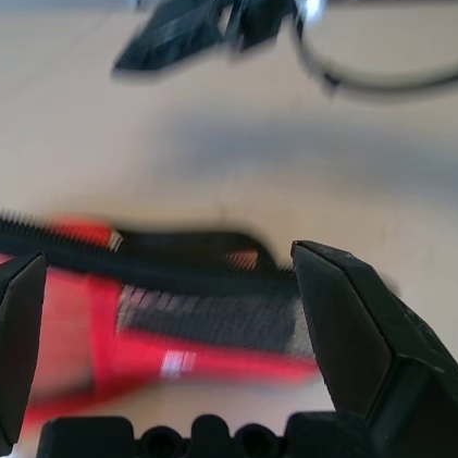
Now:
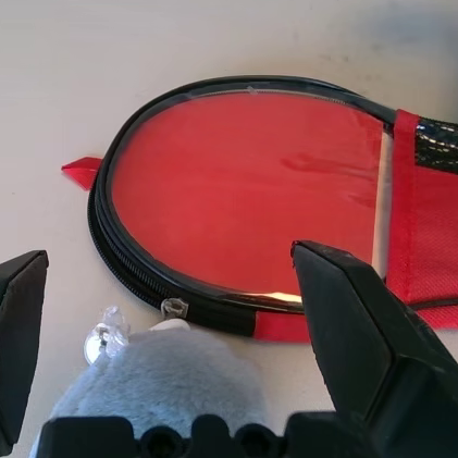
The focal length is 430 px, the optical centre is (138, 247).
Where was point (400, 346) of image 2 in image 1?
on the gripper
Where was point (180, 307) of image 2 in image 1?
hidden
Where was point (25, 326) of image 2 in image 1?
on the gripper
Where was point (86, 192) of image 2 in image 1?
hidden
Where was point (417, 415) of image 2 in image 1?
on the gripper
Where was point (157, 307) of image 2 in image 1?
hidden
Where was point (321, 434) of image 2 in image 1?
on the gripper
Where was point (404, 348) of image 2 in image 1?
on the gripper
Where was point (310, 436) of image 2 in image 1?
on the gripper
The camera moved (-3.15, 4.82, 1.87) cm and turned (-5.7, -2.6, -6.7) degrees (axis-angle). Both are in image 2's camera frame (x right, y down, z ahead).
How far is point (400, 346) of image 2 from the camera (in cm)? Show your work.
Same point in image 1: it moves with the camera, so can't triangulate
Depth by eye ≈ 7.5 cm
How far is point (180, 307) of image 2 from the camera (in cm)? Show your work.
Same point in image 1: hidden, so can't triangulate
Depth by eye ≈ 20.8 cm
